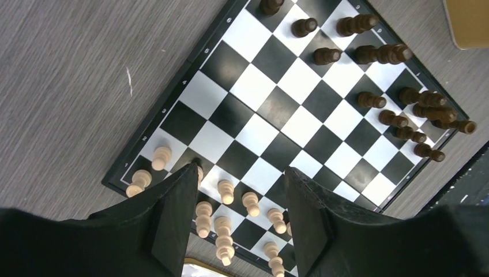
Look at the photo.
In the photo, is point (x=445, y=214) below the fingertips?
Yes.
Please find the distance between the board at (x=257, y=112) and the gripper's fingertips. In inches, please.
3.9 inches away.
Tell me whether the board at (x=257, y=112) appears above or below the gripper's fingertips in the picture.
The board at (x=257, y=112) appears above the gripper's fingertips in the picture.
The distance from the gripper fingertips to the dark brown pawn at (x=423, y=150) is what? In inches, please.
9.1 inches.
